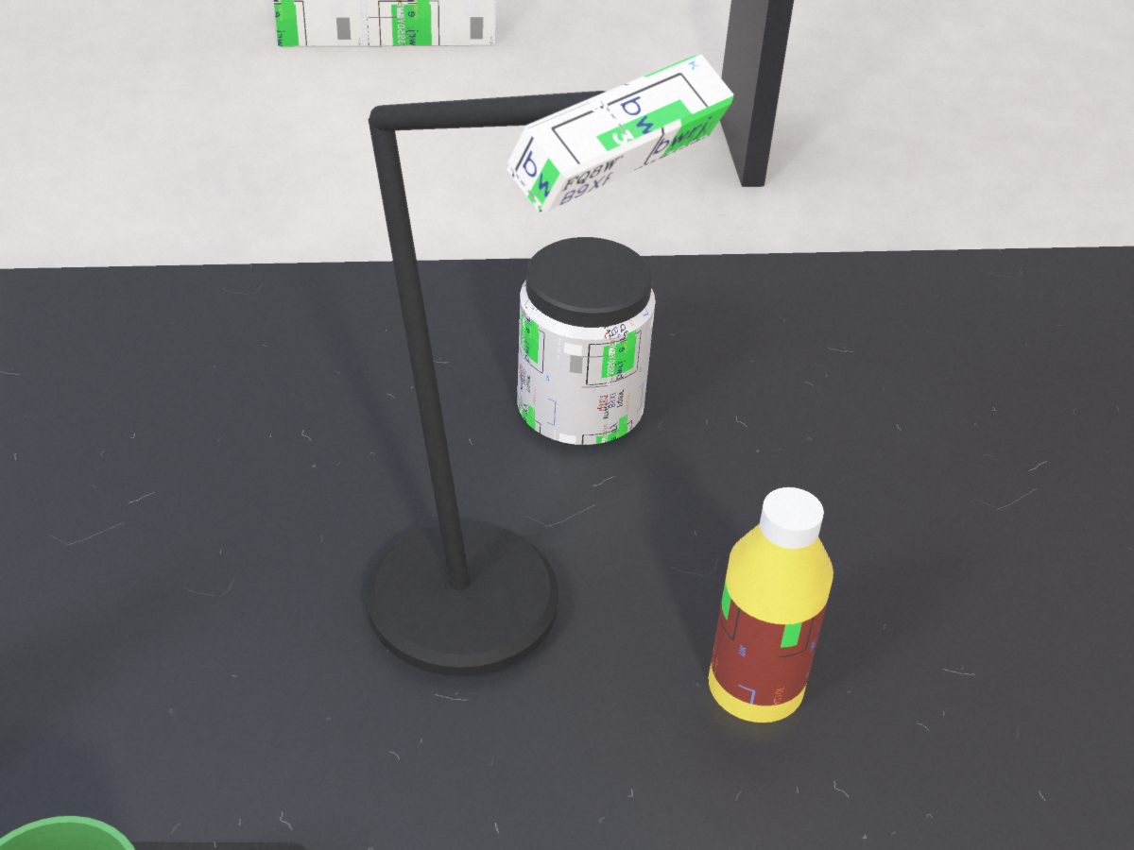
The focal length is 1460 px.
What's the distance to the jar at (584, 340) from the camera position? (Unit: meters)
0.892
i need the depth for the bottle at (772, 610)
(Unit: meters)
0.739
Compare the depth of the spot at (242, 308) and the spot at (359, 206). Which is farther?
spot at (359, 206)
